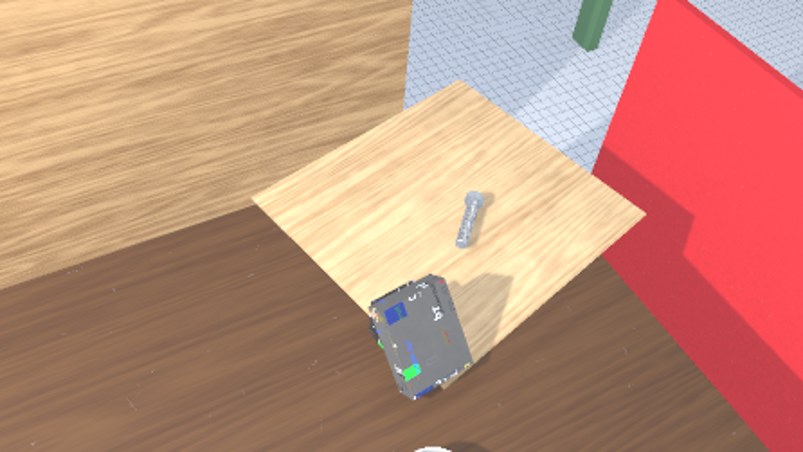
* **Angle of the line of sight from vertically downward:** 39 degrees
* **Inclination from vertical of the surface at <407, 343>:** 41 degrees
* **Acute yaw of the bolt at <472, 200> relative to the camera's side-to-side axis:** 74 degrees
